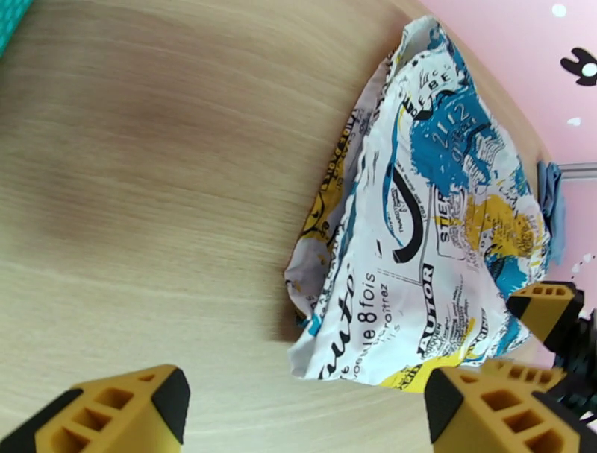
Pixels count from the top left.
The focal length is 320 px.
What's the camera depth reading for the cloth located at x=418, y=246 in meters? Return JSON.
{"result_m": 0.224}
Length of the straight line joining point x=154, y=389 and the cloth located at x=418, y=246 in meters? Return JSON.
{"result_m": 0.202}
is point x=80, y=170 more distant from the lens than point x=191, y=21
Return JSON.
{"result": false}
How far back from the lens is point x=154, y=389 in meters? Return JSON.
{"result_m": 0.071}
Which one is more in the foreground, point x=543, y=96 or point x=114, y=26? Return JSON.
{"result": "point x=114, y=26"}
